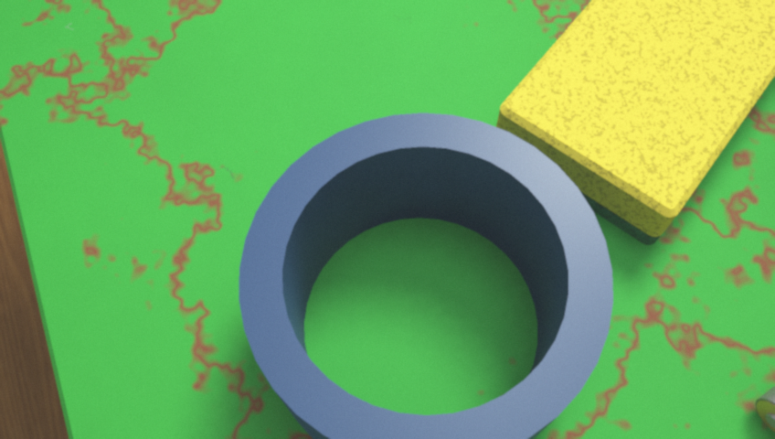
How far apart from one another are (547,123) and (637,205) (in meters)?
0.04

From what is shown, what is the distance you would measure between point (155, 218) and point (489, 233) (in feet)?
0.38

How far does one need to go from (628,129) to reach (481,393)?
3.86 inches

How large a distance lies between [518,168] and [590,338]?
0.05m

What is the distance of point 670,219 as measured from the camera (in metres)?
0.23

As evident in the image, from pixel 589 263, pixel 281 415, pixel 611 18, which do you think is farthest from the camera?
pixel 611 18

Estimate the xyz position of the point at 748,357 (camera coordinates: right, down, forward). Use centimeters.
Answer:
(11.5, 4.4, 22.9)

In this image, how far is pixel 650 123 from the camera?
23.8 cm

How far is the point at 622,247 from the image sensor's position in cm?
24.6

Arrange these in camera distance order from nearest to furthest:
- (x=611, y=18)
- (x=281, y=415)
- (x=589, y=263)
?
(x=589, y=263), (x=281, y=415), (x=611, y=18)

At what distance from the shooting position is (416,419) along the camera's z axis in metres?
0.18

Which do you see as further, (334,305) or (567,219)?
(334,305)

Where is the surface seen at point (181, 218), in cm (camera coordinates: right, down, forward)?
(-7.2, 0.0, 25.4)

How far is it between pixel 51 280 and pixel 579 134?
0.601 feet

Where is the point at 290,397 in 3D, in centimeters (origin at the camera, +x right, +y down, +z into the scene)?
(-2.4, 4.4, 17.9)

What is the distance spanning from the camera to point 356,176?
0.702 ft

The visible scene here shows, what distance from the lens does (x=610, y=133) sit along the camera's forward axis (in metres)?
0.24

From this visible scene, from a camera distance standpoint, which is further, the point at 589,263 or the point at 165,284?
the point at 165,284

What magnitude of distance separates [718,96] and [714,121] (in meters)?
0.01

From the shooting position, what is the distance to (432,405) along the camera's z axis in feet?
0.74

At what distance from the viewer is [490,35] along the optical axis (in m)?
0.29

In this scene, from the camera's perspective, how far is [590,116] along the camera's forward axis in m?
0.24
